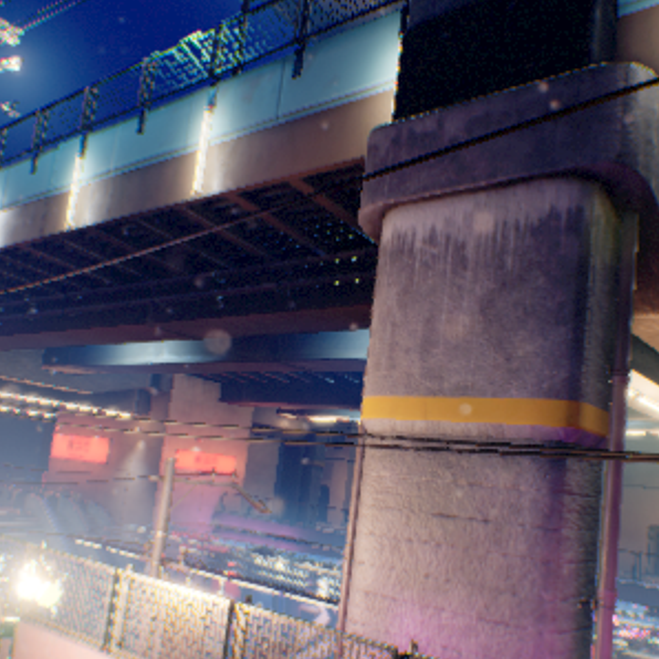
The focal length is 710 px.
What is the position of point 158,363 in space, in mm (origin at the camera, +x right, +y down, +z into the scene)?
(-7120, 1573, 30087)

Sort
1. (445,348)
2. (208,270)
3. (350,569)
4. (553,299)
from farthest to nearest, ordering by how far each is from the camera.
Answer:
(208,270), (350,569), (445,348), (553,299)

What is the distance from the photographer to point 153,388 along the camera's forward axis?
4133 cm

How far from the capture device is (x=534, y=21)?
9.71 metres

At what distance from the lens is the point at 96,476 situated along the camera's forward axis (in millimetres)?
44665

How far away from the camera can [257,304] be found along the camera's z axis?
60.6 feet

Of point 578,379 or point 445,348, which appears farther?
point 445,348

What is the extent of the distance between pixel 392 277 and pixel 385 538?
145 inches

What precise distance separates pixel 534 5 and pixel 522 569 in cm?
738

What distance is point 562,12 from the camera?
9.46 metres

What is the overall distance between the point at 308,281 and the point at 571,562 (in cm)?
1020

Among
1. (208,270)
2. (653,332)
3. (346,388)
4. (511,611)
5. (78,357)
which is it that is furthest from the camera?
(346,388)

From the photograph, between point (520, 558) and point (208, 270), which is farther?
point (208, 270)

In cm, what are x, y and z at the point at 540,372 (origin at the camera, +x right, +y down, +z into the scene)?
(256, 55, 840)

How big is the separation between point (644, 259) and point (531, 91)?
281 cm

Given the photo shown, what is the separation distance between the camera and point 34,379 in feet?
118

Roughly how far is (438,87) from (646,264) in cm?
393

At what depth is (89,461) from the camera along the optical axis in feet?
148

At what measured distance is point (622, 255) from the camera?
8.99 meters

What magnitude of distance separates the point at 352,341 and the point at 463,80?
537 inches

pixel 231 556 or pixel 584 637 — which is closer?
pixel 584 637

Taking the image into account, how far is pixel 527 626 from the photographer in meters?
7.79

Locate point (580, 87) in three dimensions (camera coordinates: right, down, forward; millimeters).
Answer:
(3140, -2967, 8911)
